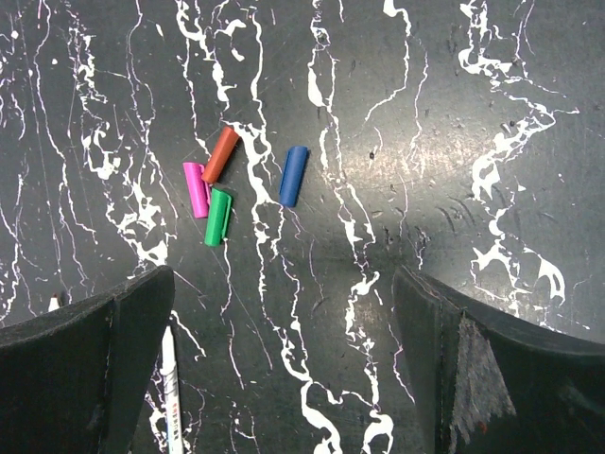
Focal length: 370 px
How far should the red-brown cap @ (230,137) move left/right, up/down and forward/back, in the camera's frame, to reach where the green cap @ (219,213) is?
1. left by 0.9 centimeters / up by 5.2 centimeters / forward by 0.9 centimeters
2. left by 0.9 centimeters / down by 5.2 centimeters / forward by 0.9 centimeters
2. left by 0.9 centimeters / down by 5.2 centimeters / forward by 0.9 centimeters

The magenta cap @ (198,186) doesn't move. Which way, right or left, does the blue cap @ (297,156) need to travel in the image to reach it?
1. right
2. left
2. left

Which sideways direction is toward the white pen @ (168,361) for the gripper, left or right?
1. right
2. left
2. left

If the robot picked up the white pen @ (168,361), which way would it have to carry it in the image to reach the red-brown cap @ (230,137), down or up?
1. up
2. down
1. up

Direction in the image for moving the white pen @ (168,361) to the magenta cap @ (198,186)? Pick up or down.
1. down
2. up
2. up

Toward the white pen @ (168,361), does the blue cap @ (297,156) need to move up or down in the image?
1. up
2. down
2. down

